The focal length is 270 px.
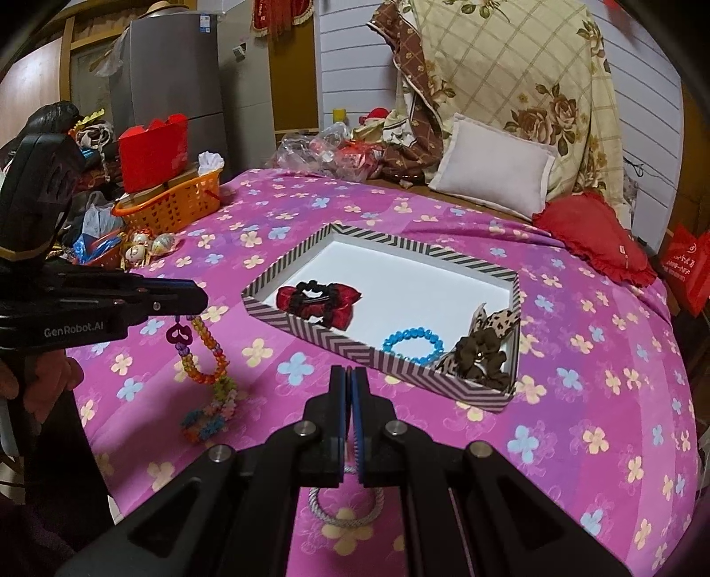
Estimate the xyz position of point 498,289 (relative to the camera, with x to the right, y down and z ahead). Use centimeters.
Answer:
(24.1, -2.3, 37.0)

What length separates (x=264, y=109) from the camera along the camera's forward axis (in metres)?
1.290

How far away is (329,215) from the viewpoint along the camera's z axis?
0.589 meters

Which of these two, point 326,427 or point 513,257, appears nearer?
point 326,427

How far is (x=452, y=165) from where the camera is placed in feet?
2.633

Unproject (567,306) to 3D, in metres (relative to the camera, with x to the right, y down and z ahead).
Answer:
(0.374, 0.005, 0.337)

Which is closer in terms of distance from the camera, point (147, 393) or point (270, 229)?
point (147, 393)

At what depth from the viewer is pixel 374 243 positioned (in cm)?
44.8

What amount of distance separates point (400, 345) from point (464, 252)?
0.267m

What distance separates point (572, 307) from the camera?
1.098 ft

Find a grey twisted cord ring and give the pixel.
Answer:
(346, 502)

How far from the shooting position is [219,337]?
0.318 m

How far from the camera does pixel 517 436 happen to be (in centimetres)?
20.2

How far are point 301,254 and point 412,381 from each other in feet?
0.861

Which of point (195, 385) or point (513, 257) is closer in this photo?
point (195, 385)

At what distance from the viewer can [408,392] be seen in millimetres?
256

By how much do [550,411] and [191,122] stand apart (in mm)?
1692

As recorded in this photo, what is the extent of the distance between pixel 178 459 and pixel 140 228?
563mm
